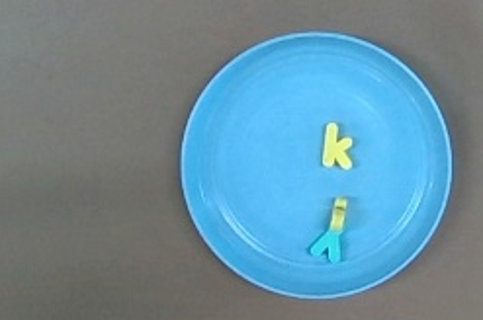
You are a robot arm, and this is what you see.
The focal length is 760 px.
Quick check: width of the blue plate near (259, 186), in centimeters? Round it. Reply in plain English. Width-wise, the blue plate near (259, 186) comes in at 20 cm.
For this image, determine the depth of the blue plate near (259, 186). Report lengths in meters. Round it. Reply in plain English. The blue plate near (259, 186) is at a depth of 0.57 m.
